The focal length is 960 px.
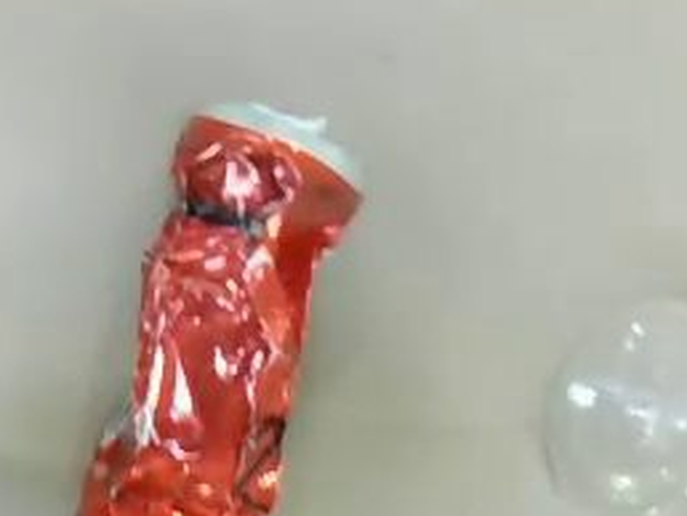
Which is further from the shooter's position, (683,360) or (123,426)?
(683,360)

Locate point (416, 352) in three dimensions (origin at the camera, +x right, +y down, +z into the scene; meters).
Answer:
(0.024, 0.030, 0.306)

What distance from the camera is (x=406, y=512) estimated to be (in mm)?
310

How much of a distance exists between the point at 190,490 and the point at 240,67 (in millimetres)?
126

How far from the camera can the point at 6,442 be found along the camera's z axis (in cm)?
27.6

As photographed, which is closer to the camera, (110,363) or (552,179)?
(110,363)

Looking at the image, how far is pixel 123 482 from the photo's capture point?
245 millimetres

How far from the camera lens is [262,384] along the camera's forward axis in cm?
25.3

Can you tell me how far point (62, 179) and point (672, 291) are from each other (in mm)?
208

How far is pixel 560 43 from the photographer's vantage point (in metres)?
0.313

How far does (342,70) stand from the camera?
0.967ft

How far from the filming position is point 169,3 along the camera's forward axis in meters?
0.280

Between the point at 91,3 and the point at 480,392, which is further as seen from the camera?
the point at 480,392

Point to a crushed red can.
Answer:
(217, 349)

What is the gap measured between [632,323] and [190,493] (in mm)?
166

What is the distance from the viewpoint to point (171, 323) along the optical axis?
0.251 metres

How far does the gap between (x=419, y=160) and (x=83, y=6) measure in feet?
0.370

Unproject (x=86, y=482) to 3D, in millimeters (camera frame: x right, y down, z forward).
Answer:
(-72, 63, 261)
